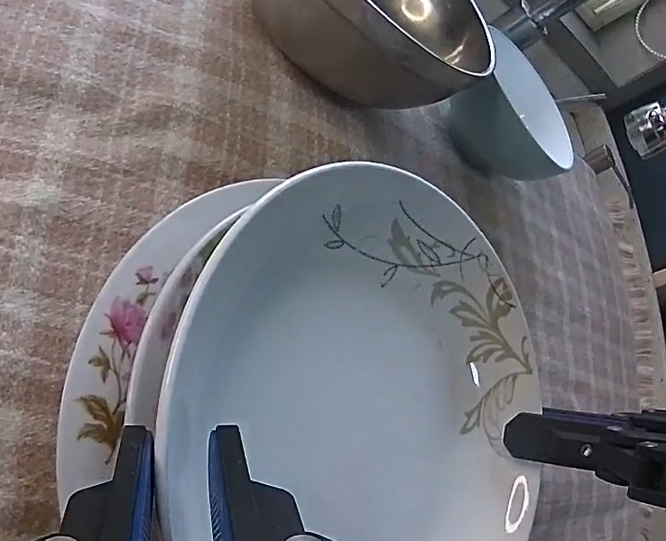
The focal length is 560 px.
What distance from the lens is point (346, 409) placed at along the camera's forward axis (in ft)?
0.59

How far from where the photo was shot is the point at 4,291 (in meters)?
0.15

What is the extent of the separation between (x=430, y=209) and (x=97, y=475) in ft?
0.47

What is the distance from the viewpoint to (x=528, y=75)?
15.14 inches

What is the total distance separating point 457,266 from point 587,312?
0.30 m

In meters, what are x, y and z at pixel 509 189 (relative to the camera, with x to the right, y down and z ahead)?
(0.138, -0.062, 0.412)

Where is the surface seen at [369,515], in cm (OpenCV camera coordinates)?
(1.6, 8.2, 17.8)

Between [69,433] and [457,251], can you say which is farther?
[457,251]

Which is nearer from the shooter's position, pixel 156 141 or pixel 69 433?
pixel 69 433

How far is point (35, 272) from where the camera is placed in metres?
0.16

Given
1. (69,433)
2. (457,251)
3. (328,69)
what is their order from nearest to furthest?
(69,433) < (457,251) < (328,69)

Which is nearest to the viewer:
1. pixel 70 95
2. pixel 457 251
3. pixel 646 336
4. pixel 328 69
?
pixel 70 95

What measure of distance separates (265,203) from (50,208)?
7.9cm

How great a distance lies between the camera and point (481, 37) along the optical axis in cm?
29.5

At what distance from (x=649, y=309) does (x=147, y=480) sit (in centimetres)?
67.8

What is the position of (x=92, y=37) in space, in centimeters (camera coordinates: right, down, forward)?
(-9.4, -9.9, 20.0)

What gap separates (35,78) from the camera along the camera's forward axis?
17.8 cm

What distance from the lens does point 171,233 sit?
0.548ft

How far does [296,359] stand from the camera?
6.69 inches

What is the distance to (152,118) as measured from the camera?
0.684 feet

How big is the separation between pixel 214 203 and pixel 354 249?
50mm

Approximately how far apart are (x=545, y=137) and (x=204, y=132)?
0.877ft

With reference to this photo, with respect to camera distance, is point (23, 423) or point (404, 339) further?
point (404, 339)
